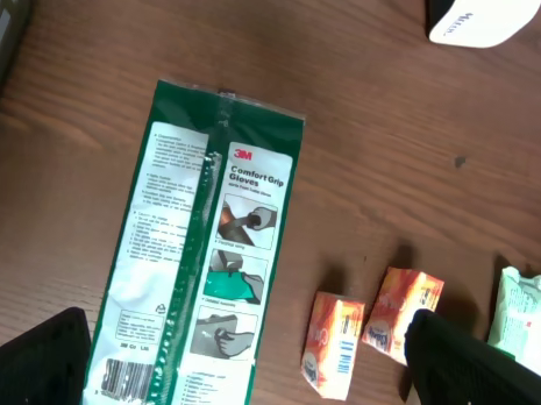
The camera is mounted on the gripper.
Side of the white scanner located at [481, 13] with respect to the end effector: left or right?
right

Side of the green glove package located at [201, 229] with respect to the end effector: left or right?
left

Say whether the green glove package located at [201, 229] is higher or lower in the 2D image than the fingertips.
higher

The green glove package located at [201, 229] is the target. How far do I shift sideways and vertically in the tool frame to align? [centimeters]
left 3.6, down 9.4

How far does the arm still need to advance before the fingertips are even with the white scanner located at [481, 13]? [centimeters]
32.2

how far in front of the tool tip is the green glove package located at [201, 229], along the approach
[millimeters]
204

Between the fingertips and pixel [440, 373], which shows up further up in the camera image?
the fingertips

